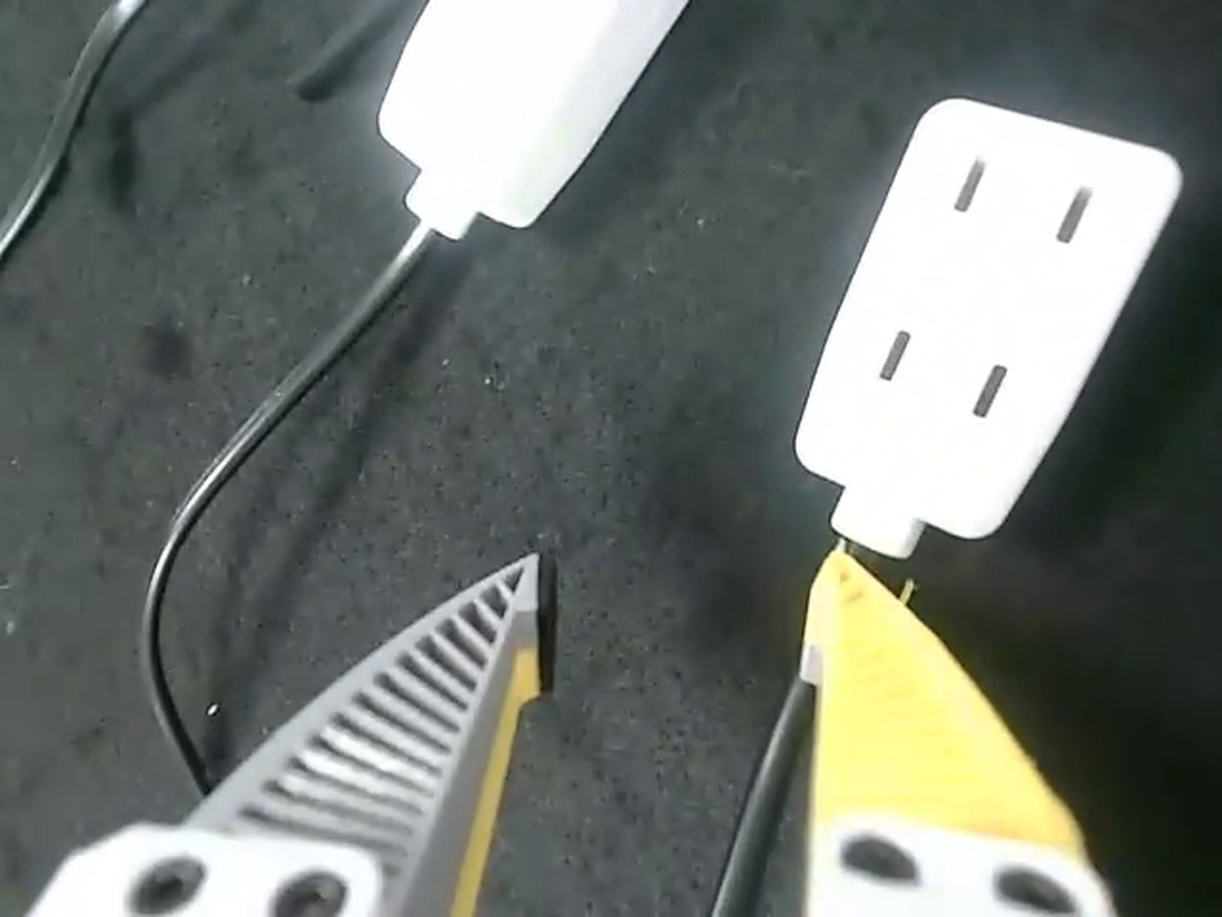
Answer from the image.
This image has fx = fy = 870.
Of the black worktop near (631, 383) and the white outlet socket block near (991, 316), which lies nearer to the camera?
The white outlet socket block

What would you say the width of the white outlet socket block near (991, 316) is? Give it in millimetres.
30 mm

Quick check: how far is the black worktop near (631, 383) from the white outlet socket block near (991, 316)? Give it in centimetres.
5.7 cm

